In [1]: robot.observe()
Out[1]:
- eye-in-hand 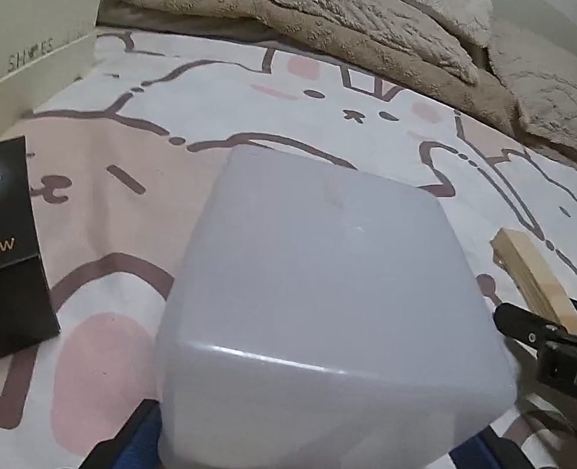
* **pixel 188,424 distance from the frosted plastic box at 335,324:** 39 millimetres
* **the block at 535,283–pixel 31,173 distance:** 325 millimetres
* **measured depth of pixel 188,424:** 68 millimetres
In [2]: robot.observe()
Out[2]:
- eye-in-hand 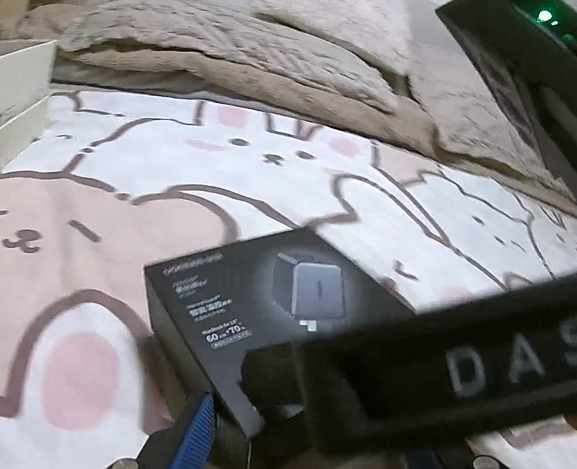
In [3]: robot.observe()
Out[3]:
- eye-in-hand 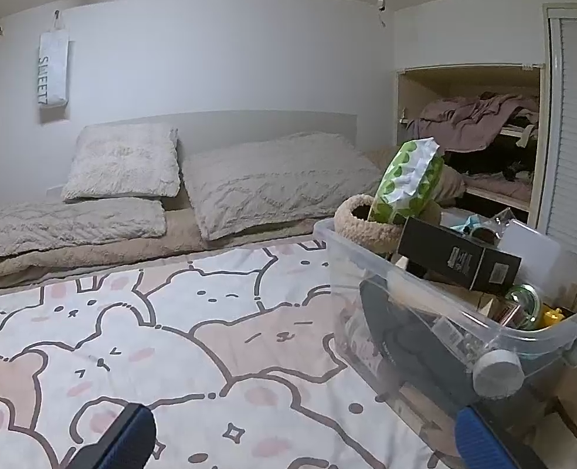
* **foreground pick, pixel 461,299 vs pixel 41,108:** pixel 461,299
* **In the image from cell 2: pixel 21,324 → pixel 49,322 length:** 17 millimetres
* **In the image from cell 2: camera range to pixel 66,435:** 116 millimetres
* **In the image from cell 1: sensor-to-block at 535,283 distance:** 188 millimetres
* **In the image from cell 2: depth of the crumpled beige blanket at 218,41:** 582 millimetres
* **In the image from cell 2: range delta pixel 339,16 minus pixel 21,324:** 552 millimetres
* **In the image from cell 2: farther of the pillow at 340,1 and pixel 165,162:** the pillow at 340,1
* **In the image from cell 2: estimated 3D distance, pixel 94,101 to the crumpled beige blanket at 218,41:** 248 millimetres
